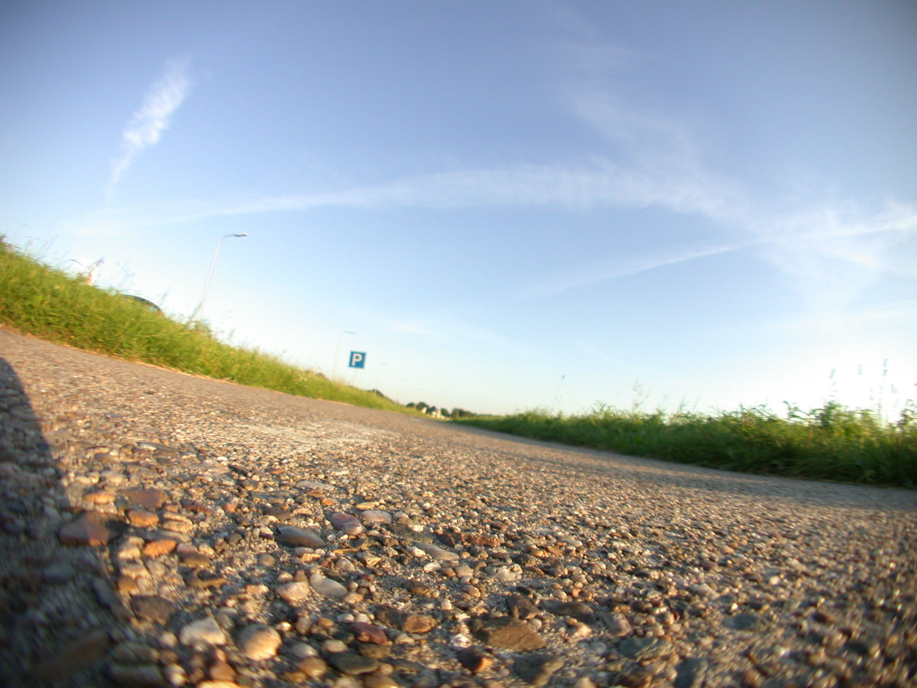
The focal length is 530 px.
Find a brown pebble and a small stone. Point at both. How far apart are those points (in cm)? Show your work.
Brown pebble: pixel (87, 530), depth ≈ 16.8 cm
Small stone: pixel (506, 634), depth ≈ 16.5 cm
Difference in the image plane ≈ 13.6 cm
Depth difference = 16.8 - 16.5 = 0.3 cm
Distance = √(difference in the image plane² + depth difference²) = √(13.6² + 0.3²) = 13.6 cm
